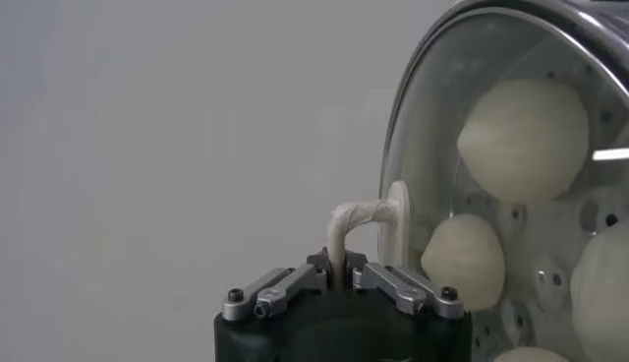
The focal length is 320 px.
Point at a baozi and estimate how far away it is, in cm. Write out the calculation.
Location: (523, 139)
Endpoints: (522, 79), (522, 204)
Apparent size = 204 - 79 = 125 px
True size: about 7.4 cm
Distance = focal length * true size / apparent size = 320 * 7.4 / 125 = 18.9 cm
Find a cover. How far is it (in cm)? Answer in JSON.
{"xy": [432, 139], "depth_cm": 27.4}
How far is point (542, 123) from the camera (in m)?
0.172
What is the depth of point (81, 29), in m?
0.430
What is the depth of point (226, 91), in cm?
44.7
